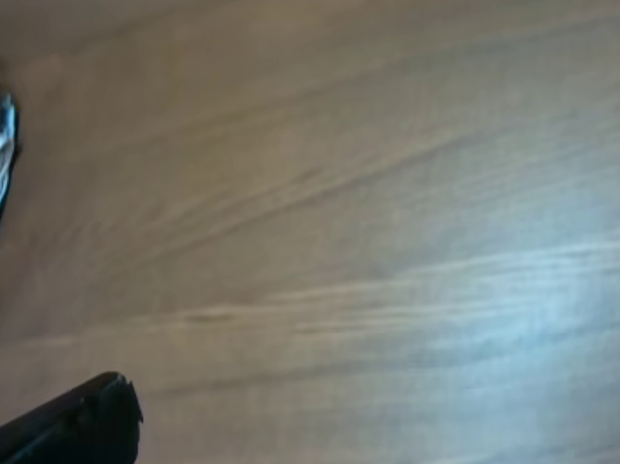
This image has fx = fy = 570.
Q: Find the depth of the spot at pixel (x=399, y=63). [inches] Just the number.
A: 22.5
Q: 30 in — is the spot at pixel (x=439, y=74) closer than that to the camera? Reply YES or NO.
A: YES
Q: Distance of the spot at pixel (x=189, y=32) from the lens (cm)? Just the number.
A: 70.4
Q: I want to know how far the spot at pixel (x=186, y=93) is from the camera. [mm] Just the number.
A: 682
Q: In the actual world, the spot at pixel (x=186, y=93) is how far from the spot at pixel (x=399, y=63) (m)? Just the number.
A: 0.259
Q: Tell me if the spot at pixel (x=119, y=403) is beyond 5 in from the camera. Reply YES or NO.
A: NO
